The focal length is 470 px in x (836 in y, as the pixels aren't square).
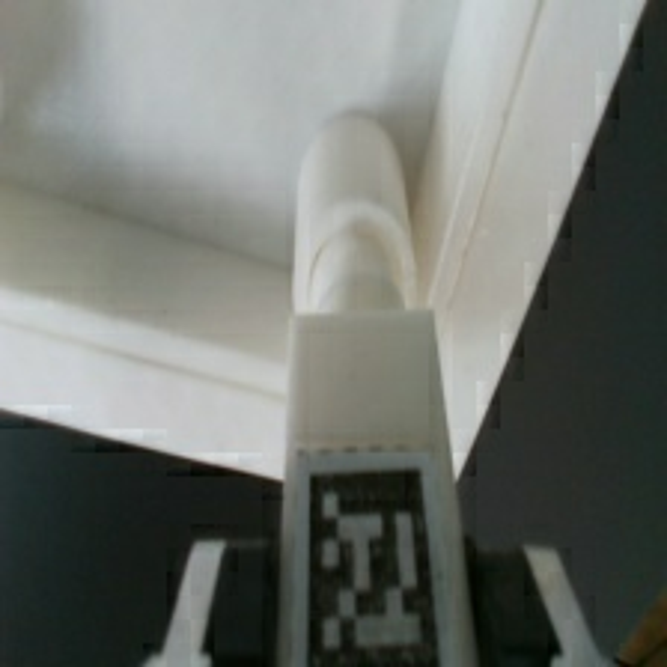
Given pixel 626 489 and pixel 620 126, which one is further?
pixel 626 489

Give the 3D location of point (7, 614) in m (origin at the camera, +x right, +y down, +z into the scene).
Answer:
(-0.162, 0.079, 0.230)

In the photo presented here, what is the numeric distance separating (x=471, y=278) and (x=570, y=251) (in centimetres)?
5.4

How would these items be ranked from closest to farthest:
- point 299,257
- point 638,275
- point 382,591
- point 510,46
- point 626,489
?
1. point 382,591
2. point 510,46
3. point 299,257
4. point 638,275
5. point 626,489

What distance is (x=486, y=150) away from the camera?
11.0cm

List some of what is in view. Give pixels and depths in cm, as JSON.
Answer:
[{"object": "leg", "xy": [352, 171], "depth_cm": 11.9}, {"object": "panel", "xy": [150, 180], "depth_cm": 13.9}]

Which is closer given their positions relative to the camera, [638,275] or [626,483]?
[638,275]

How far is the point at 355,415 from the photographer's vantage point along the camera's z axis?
7.8 cm

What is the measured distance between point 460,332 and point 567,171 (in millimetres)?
35

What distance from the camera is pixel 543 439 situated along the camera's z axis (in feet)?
0.629

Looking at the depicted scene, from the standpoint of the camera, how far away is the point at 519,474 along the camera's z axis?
0.656 feet

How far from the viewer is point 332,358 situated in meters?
0.082

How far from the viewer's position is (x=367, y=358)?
0.082 meters

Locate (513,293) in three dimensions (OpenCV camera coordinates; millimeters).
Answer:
(47, -5, 126)

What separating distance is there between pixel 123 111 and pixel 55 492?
0.113 m

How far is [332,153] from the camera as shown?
127 mm

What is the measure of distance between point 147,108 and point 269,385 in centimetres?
5.5

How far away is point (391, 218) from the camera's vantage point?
0.341ft
